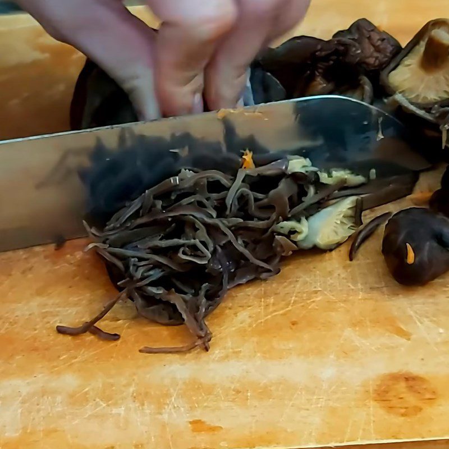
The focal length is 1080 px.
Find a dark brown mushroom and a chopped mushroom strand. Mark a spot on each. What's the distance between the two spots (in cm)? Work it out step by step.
Dark brown mushroom: at (371, 44), depth ≈ 52.9 cm
Chopped mushroom strand: at (293, 229), depth ≈ 48.1 cm
Offset across the image ≈ 9.9 cm
Depth offset = 52.9 - 48.1 = 4.8 cm
Distance = √(offset across the image² + depth offset²) = √(9.9² + 4.8²) = 11.0 cm
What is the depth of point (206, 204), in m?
0.478
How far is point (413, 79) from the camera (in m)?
0.514
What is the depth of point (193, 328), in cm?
45.2
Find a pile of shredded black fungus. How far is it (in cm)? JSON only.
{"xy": [216, 237], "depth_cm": 47.2}
